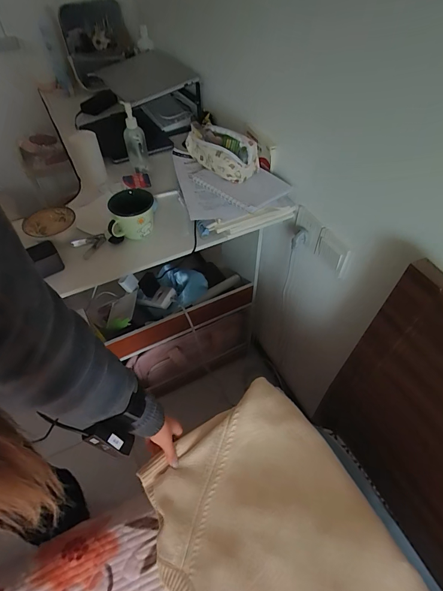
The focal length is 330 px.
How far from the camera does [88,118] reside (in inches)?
44.53

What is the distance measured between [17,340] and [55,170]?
114.5 centimetres

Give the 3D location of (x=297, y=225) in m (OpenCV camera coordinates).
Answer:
(0.187, -0.173, 0.820)

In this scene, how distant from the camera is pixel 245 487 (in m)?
0.54

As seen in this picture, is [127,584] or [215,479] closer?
[215,479]

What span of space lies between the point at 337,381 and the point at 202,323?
435 millimetres

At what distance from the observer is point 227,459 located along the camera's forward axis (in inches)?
22.56

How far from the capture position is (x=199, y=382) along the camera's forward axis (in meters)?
1.27

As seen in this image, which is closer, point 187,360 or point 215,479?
point 215,479

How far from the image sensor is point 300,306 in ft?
3.51

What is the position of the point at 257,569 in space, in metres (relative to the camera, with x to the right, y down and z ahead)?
(0.049, 0.378, 0.461)

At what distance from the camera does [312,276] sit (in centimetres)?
92.7

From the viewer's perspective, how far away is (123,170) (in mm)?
903

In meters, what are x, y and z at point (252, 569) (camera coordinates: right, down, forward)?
(0.044, 0.379, 0.463)

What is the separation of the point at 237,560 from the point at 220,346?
0.79 metres

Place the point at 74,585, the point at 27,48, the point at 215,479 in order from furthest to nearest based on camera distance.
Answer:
the point at 27,48 > the point at 74,585 > the point at 215,479

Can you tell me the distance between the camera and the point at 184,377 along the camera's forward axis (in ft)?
4.02

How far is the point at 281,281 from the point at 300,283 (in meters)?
0.07

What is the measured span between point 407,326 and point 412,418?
17.9 centimetres

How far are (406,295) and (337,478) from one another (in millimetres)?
306

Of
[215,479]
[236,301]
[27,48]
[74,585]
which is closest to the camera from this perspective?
[215,479]

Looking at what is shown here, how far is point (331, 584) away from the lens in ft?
1.41

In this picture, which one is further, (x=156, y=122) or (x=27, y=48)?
(x=27, y=48)
